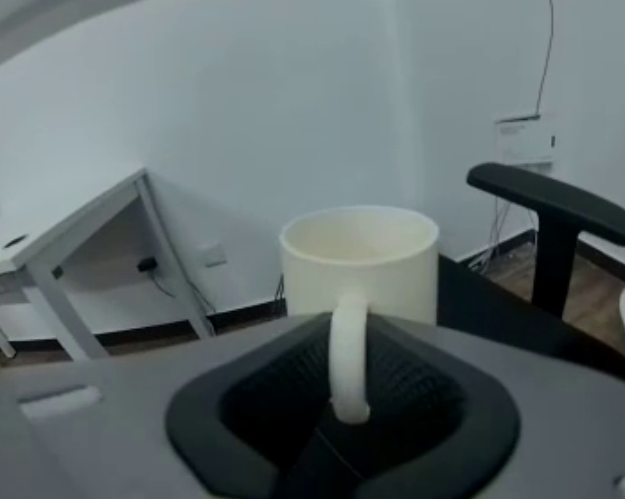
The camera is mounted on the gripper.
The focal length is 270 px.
**Which one's nearer, pixel x=401, y=155 or the cup at x=360, y=253?**
the cup at x=360, y=253

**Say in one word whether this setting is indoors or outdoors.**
Indoors

**Say the depth of the chair at x=512, y=311. Measure in cm.**
35.0 cm

**What's the z-distance of pixel x=582, y=26 from the camera? Measure in cm.**
43.5 cm

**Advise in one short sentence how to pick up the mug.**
Grip it gently by the handle and keep it upright as you lift.

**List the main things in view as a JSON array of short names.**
["mug", "black armrest", "white table", "wall outlet", "cables", "white box on the wall", "gripper"]

**Depth check: is pixel x=396, y=214 in front of pixel x=440, y=115 from the camera's point of view? (yes/no)**
yes

